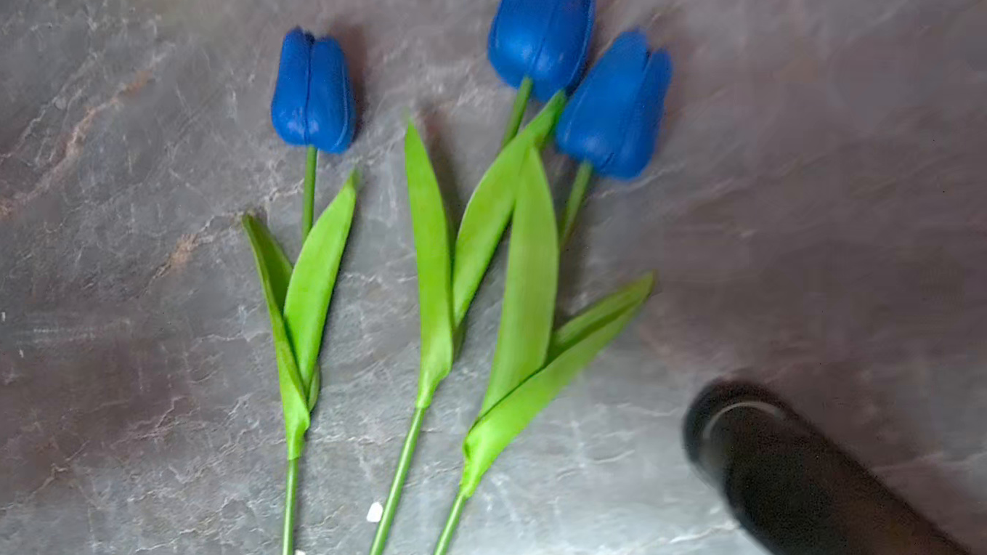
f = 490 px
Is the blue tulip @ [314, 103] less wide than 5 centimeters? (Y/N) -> Y
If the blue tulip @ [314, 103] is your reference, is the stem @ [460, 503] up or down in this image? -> down
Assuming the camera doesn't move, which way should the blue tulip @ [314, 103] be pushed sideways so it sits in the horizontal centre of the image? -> right
